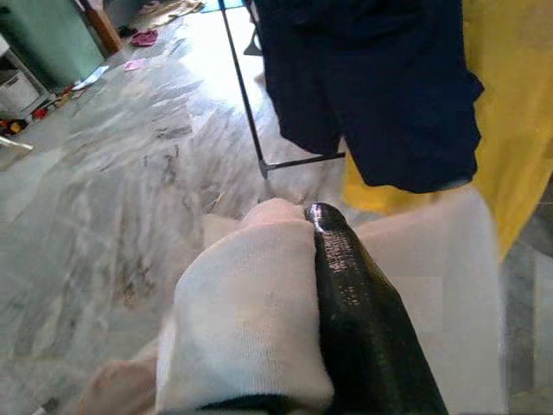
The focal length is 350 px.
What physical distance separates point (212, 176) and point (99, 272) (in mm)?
486

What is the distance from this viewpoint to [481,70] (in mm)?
467

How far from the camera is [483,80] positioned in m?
0.474

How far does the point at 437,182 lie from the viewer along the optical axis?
54.8 cm

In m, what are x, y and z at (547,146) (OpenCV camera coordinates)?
(0.391, -0.082, 0.500)

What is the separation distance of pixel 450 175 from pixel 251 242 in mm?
541

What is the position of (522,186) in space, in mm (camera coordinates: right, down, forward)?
(401, -28, 565)

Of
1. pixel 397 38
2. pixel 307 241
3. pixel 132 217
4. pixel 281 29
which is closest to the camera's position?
pixel 307 241

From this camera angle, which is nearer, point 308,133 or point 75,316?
point 308,133

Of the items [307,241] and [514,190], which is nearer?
[307,241]

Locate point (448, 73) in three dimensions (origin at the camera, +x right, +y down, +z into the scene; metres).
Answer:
(0.214, -0.162, 0.430)

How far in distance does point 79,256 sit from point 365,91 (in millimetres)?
1097

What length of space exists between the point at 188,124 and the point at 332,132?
100.9 centimetres

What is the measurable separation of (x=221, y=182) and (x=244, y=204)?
0.486 feet

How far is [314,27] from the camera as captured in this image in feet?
1.578

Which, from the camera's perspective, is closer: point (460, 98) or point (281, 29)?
point (460, 98)

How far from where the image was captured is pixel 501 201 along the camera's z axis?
608 mm

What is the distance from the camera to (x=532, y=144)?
505 mm

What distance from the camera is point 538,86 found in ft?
1.466

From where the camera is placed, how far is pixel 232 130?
141.9 centimetres

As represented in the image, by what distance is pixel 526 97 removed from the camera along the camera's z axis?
1.512 ft

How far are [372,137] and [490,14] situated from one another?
210 mm

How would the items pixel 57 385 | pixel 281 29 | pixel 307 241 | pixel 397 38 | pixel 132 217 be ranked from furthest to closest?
pixel 132 217 > pixel 57 385 > pixel 281 29 > pixel 397 38 > pixel 307 241
